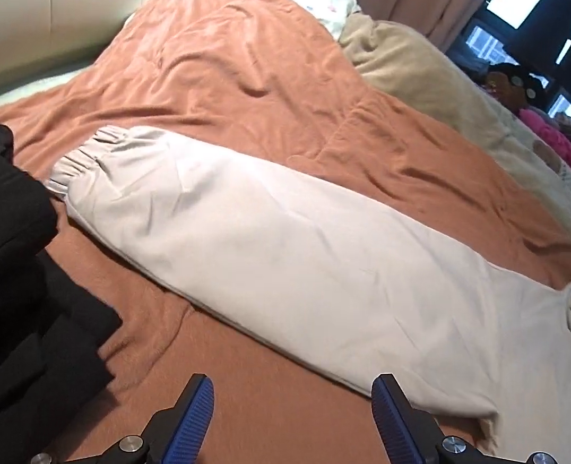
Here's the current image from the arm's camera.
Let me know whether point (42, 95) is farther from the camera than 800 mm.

No.

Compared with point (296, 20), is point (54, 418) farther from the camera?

No.

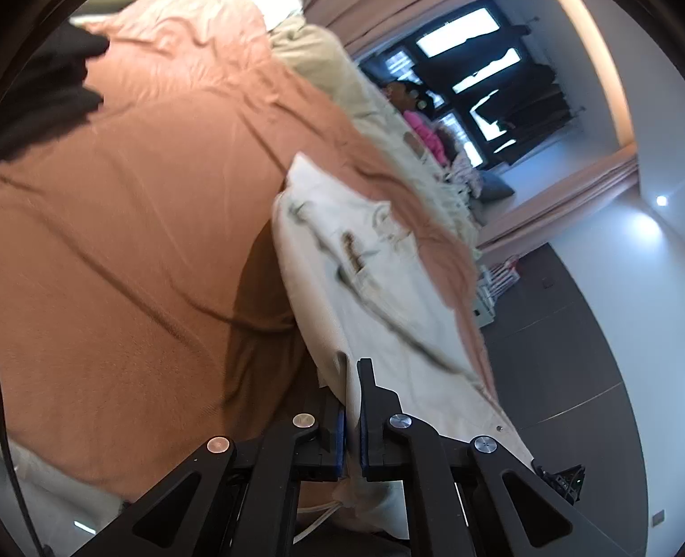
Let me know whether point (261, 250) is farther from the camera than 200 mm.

Yes.

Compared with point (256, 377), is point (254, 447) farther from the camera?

No.

